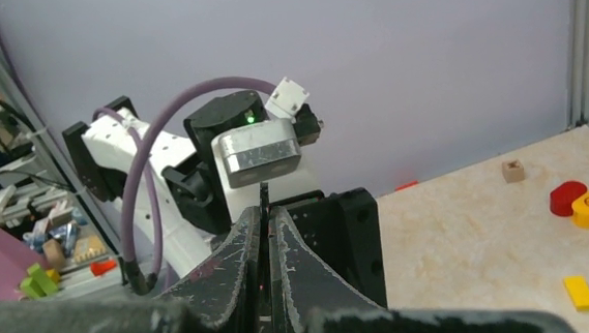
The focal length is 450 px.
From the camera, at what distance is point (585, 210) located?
718 mm

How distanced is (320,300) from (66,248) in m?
1.160

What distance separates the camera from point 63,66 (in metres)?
0.739

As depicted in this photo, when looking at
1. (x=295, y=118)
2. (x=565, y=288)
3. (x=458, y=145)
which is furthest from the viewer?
(x=458, y=145)

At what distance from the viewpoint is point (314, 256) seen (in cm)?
9.8

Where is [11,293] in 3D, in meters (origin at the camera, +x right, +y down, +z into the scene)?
(-0.621, 0.278, 0.962)

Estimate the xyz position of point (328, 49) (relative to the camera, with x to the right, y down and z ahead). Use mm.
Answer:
(61, -213, 806)

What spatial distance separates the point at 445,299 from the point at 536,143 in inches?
16.87

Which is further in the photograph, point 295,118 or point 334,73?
point 334,73

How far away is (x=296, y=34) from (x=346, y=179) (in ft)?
1.095

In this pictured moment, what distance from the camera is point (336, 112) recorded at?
0.874 m

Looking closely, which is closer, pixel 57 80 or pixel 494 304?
pixel 494 304

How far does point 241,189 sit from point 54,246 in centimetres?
96.8

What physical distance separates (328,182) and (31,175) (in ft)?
1.882

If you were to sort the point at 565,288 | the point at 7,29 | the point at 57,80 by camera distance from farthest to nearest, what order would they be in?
the point at 57,80
the point at 7,29
the point at 565,288

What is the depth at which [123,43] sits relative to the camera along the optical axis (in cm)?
73.8

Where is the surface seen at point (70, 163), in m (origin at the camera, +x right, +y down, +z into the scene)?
(-0.419, -0.005, 0.822)

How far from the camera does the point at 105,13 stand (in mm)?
709

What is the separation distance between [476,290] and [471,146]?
1.240 feet

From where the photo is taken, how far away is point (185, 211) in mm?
414

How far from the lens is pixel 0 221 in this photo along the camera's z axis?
1273 millimetres

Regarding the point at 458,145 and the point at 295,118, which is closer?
the point at 295,118

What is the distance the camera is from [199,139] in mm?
330
